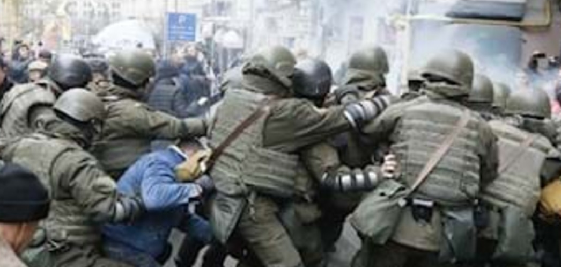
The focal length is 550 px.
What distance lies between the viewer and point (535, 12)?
760 cm

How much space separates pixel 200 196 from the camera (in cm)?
322

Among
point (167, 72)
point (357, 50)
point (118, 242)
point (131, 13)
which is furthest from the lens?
point (131, 13)

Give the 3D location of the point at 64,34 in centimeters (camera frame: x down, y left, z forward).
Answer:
(-697, 1529, 3709)

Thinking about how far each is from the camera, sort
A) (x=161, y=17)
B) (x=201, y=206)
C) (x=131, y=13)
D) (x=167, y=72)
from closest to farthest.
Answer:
(x=201, y=206)
(x=167, y=72)
(x=161, y=17)
(x=131, y=13)

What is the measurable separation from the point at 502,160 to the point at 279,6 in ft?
54.8

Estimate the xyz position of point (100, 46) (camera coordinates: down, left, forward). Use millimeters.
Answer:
(-3208, 6682, 19509)

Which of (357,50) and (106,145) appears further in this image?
(357,50)

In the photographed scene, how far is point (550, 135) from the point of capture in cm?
383

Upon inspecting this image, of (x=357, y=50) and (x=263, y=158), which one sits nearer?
(x=263, y=158)

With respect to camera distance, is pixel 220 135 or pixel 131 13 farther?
pixel 131 13

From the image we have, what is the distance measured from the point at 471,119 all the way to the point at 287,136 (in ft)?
3.38

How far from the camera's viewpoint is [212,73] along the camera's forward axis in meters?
13.0

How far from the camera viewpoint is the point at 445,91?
3.22m

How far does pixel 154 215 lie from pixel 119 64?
1298 millimetres

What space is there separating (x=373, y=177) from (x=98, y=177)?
5.19 ft

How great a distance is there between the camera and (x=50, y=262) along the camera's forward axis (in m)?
2.66

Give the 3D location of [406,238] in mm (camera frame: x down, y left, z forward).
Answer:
(572, -684, 3116)

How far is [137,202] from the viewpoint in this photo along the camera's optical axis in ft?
9.16

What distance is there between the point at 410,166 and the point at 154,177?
1.44m

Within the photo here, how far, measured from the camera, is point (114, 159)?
3724 millimetres

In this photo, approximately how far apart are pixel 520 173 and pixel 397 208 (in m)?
0.84

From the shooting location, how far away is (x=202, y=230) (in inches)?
141
